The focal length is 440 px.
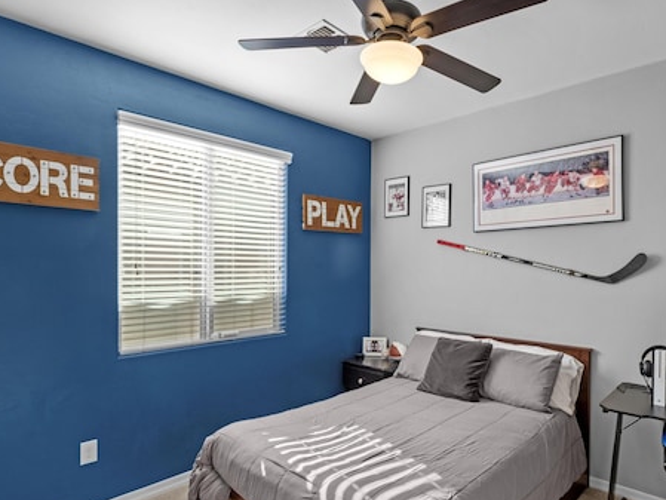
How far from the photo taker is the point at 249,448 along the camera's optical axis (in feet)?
6.91

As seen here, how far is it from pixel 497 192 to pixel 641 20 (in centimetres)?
142

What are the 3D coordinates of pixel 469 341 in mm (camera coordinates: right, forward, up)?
(978, 2978, -655)

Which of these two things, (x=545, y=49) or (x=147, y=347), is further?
(x=147, y=347)

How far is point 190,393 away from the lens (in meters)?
3.06

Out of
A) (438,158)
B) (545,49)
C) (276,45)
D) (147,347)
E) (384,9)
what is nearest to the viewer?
(384,9)

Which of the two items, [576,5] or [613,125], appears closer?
[576,5]

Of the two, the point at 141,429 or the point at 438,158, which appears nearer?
the point at 141,429

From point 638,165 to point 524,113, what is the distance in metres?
0.91

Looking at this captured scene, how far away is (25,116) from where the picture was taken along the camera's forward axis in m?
2.54

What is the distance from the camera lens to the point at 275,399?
11.5 ft

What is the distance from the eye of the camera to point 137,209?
292 centimetres

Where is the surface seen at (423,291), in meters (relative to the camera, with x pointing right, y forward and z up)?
(0.82, 3.81, -0.37)

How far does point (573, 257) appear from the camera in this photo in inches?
112

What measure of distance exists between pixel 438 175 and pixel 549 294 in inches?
54.8

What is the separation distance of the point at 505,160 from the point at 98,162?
2711mm

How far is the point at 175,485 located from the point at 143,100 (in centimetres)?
249

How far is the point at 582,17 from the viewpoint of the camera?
6.91ft

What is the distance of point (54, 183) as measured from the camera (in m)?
2.58

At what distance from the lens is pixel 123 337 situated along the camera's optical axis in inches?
112

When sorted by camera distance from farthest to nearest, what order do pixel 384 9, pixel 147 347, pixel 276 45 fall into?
pixel 147 347 → pixel 276 45 → pixel 384 9

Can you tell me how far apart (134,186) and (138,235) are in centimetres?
31

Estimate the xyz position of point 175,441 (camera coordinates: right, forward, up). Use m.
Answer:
(-1.02, 2.99, -1.27)
